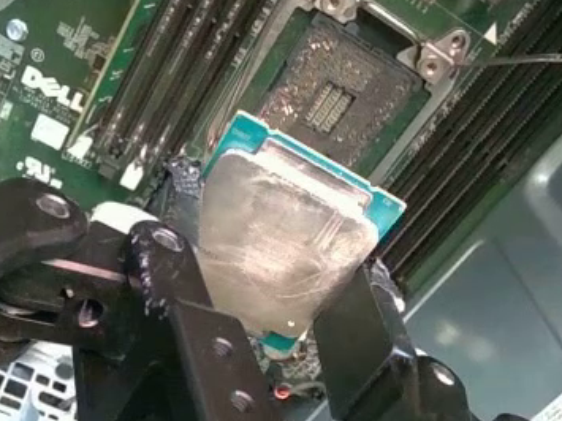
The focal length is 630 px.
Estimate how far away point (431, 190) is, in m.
0.273
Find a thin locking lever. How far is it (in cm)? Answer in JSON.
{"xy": [546, 59], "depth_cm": 23.9}
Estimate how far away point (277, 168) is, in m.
0.136
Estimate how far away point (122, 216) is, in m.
0.123
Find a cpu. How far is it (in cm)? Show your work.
Position in the image: (285, 231)
Edges: (201, 195), (344, 281)
Apparent size = sqrt((344 - 201)**2 + (281 - 195)**2) = 167 px
True size ~ 4.0 cm
Distance from the camera = focal length * true size / apparent size = 630 * 4.0 / 167 = 15.1 cm
